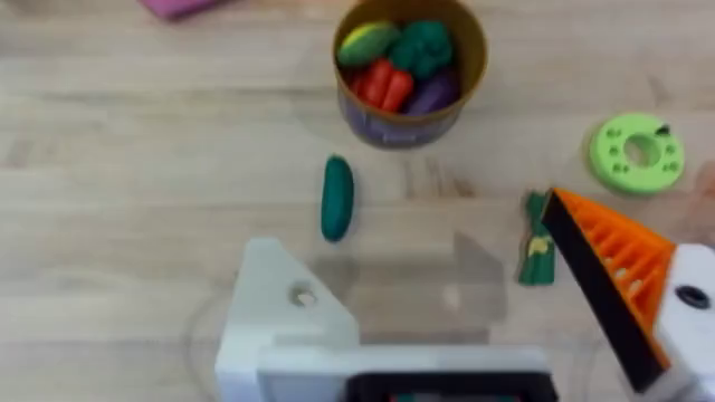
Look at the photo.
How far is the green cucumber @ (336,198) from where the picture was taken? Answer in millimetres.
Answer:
around 407 mm
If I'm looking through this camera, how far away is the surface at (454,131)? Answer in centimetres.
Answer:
around 45.7 cm
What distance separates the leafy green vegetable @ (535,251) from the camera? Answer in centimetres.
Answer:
around 40.1 cm
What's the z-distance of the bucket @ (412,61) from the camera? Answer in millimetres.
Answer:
around 403 mm
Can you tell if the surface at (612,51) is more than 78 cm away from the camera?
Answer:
nope
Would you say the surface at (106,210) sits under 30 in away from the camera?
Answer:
yep
